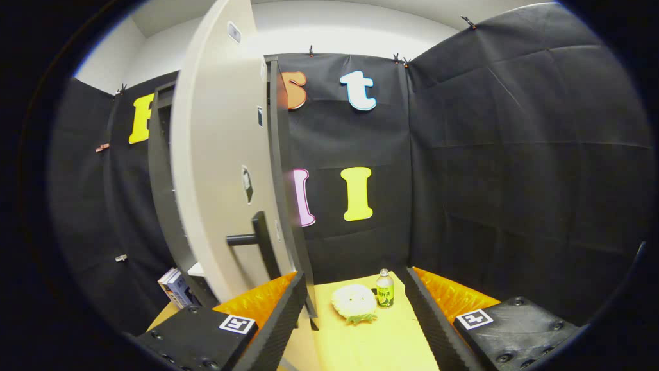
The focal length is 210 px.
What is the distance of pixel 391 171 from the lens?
1.189 metres

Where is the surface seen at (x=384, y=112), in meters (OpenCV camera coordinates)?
(0.320, -0.503, 1.149)

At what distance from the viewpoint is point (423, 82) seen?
1025mm

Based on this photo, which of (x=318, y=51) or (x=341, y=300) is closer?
(x=341, y=300)

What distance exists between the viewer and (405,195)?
1.224m

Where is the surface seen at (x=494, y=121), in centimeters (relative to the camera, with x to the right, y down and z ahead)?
(66.8, -30.7, 63.1)

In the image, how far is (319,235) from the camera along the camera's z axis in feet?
3.733

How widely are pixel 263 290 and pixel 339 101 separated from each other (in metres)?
1.156

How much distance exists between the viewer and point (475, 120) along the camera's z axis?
72.9 centimetres

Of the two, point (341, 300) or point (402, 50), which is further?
point (402, 50)

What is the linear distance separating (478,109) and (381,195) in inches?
29.80

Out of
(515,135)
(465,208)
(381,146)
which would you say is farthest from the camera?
(381,146)

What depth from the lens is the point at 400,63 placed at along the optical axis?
1137 millimetres

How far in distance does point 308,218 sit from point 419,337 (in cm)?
84.7

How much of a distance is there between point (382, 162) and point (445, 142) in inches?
14.98

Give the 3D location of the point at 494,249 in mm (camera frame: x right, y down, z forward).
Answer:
(718, 333, 679)

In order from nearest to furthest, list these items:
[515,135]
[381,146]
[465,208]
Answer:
[515,135], [465,208], [381,146]

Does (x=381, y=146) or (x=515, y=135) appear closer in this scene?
(x=515, y=135)

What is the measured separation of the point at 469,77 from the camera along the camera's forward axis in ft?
2.276

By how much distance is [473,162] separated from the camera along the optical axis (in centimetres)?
78.6

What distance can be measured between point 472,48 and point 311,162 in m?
1.072

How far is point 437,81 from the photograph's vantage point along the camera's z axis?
91.1 cm

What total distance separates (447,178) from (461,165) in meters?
0.131
